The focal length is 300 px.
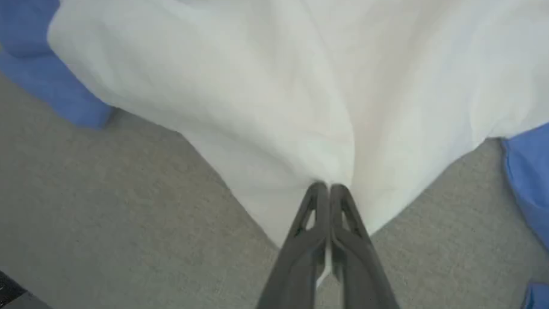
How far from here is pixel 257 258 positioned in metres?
0.178

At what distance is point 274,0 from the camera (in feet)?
0.477

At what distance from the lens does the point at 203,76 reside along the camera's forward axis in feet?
0.450

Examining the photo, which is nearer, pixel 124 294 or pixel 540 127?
pixel 540 127

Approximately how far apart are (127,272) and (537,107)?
0.858 feet

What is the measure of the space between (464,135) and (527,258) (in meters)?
0.088

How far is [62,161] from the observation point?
0.208 metres

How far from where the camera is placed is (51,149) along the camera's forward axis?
0.211 metres

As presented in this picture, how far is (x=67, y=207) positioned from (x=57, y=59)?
9.7 cm

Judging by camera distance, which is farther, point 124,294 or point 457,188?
point 124,294

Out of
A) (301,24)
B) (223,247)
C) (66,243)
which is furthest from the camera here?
(66,243)

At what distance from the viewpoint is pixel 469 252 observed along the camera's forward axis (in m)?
0.157

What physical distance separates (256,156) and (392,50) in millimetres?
94

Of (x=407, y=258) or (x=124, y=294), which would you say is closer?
(x=407, y=258)

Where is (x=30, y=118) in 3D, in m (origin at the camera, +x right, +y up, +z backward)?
(-0.162, 0.024, -0.216)

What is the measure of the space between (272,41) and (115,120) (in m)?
0.120

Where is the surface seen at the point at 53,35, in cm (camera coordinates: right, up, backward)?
(-11.5, 6.2, -16.9)

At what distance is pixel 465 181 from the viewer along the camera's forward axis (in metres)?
0.162

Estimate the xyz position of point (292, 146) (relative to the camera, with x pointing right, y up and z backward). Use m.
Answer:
(0.007, 0.003, -0.121)

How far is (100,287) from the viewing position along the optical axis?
0.199 m

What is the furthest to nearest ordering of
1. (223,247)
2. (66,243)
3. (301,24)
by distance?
1. (66,243)
2. (223,247)
3. (301,24)

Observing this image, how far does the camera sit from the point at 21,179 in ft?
0.704
